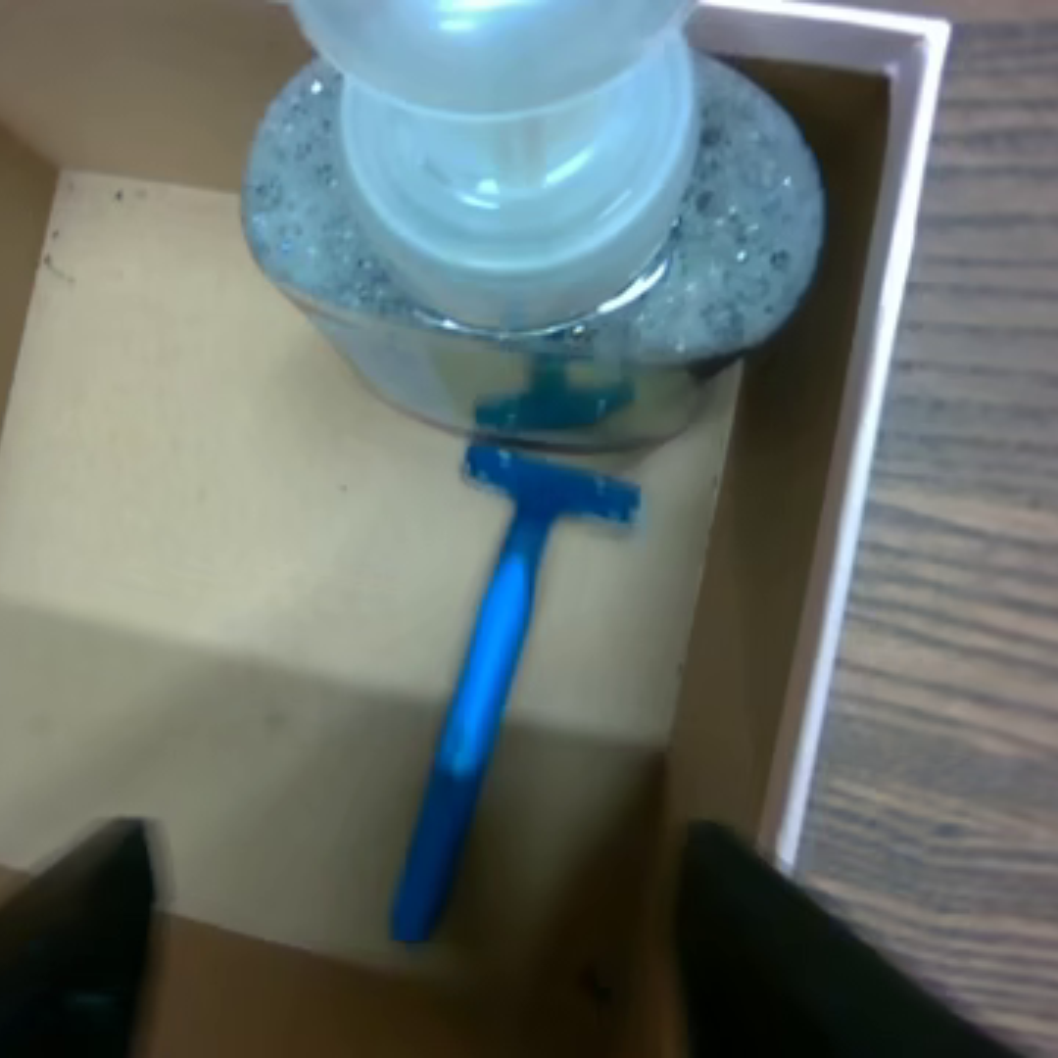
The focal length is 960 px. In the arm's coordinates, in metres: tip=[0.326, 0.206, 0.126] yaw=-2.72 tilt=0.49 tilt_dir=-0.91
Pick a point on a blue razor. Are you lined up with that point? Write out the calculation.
Blue razor: at (489, 692)
Spot straight below the gripper: (466, 705)
Gap right in the picture ≈ 0.005 m
Gap up in the picture ≈ 0.003 m
Picture right, in the arm's axes = (cos(yaw), sin(yaw)) = (cos(-2.72), sin(-2.72)) = (-0.912, -0.409)
Picture up, in the arm's axes = (-sin(yaw), cos(yaw)) = (0.409, -0.912)
Move = gap right * picture right + gap up * picture up = 0.005 * (-0.912, -0.409) + 0.003 * (0.409, -0.912) = (-0.003, -0.005) m
Goal = tip + move = (0.326, 0.206) + (-0.003, -0.005) = (0.323, 0.201) m
Length of the move = sqrt((-0.003)^2 + (-0.005)^2) = 0.006 m
Lined up (within 0.02 m)? 0.006 < 0.02, so yes
